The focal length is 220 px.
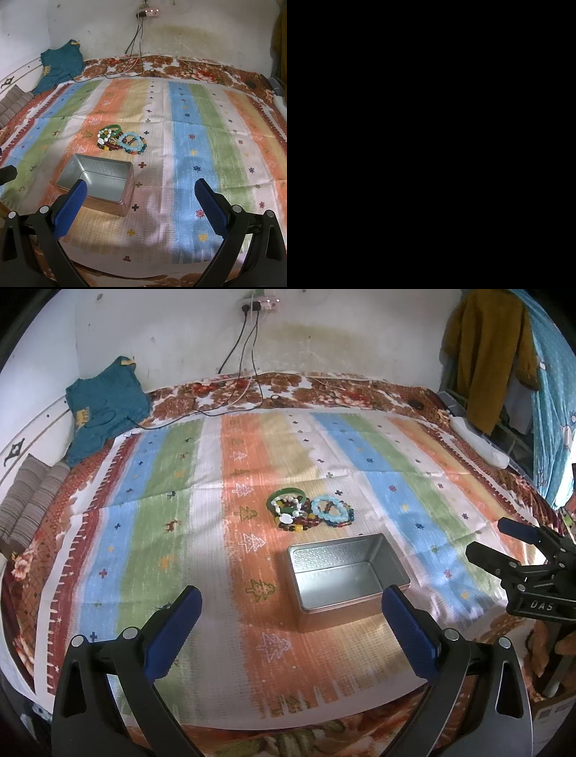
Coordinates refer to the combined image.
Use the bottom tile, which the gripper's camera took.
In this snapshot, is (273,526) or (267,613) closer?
(267,613)

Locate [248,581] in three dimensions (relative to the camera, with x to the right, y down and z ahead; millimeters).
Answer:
(-61, 77, 298)

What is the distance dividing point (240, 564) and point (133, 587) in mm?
179

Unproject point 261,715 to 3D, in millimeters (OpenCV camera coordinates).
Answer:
(-33, 206, 173)

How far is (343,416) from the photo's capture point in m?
0.74

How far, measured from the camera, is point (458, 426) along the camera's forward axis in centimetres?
82.0

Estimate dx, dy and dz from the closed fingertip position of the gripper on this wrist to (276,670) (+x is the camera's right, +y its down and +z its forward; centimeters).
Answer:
(-1.7, 13.1, 8.5)

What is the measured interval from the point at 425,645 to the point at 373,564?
271mm

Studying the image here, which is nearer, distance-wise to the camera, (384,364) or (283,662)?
(283,662)

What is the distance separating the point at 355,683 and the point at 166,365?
4.213 ft

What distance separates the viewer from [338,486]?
0.46m

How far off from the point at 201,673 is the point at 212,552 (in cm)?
18.0

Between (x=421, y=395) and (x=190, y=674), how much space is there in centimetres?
143.4

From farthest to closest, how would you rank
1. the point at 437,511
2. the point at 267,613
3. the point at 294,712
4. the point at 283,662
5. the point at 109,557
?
the point at 437,511 → the point at 109,557 → the point at 267,613 → the point at 283,662 → the point at 294,712

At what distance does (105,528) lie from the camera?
1.090 feet

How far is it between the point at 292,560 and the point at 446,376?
156.7 centimetres

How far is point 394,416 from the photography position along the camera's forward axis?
0.83 m

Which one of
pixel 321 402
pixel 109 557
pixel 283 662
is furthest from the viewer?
pixel 321 402

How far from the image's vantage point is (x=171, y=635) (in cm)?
7.5

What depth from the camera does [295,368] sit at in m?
0.90

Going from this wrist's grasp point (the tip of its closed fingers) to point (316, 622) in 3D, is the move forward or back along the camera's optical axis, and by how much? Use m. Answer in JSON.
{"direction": "forward", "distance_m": 0.107}

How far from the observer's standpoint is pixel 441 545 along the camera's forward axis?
0.37 metres

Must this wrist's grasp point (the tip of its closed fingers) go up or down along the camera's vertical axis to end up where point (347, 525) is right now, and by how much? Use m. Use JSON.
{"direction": "up", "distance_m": 0.035}

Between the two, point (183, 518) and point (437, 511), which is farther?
point (437, 511)

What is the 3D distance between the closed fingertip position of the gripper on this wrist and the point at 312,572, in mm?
192

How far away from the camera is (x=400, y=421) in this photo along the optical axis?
0.80 metres

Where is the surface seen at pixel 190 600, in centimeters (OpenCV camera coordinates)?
(-5.0, 3.7, 9.8)
